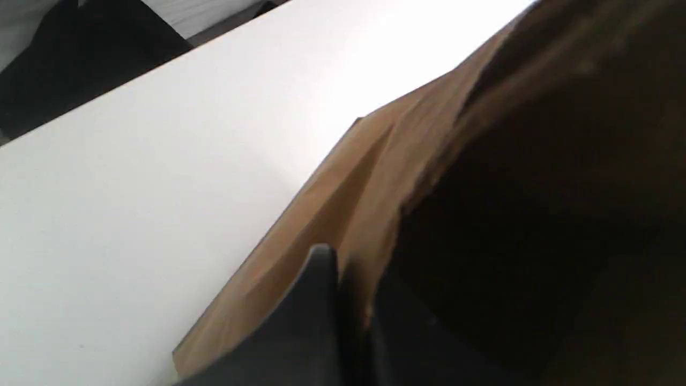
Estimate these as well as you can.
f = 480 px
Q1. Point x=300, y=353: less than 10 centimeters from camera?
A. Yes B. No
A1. A

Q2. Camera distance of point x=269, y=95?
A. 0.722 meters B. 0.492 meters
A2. B

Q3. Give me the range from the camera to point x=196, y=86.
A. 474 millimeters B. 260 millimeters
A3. A

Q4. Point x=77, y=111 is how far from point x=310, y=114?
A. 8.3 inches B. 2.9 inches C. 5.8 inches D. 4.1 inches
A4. A

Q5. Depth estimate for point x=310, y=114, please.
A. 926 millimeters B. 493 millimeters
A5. B

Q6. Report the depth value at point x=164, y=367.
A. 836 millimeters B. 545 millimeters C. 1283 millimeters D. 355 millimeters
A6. D

